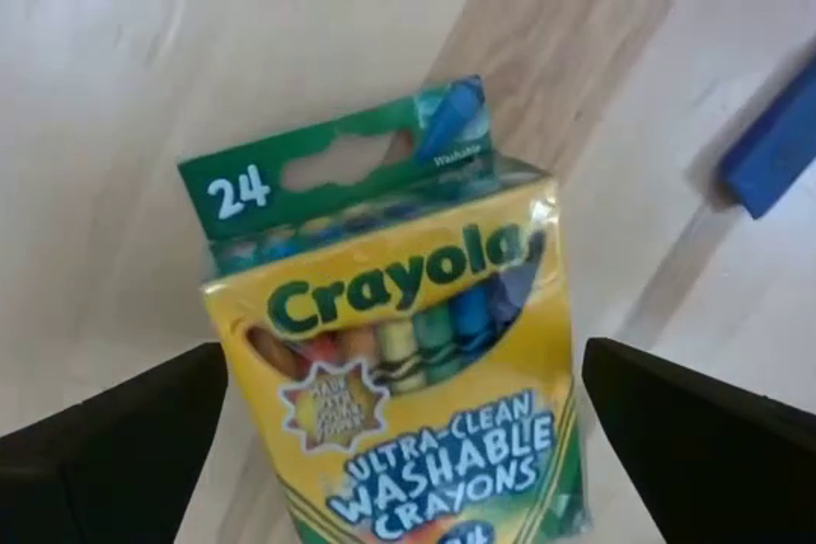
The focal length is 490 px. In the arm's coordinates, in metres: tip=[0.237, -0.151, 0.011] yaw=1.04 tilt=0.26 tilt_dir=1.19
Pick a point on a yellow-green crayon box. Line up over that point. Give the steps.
Yellow-green crayon box: at (386, 292)
Where the gripper would land: (403, 362)
Error right in the picture ≈ -0.009 m
Error up in the picture ≈ 0.023 m
Picture right, in the arm's axes = (cos(yaw), sin(yaw)) = (cos(1.04), sin(1.04)) = (0.506, 0.862)
Picture up, in the arm's axes = (-sin(yaw), cos(yaw)) = (-0.862, 0.506)
Move = error right × picture right + error up × picture up = -0.009 × (0.506, 0.862) + 0.023 × (-0.862, 0.506) = (-0.024, 0.004) m
New position = tip + move = (0.237, -0.151) + (-0.024, 0.004) = (0.213, -0.147) m
Distance to move = √((-0.024)² + 0.004²) = 0.024 m
Lined up already (within 0.02 m)? 0.024 ≥ 0.02, so no
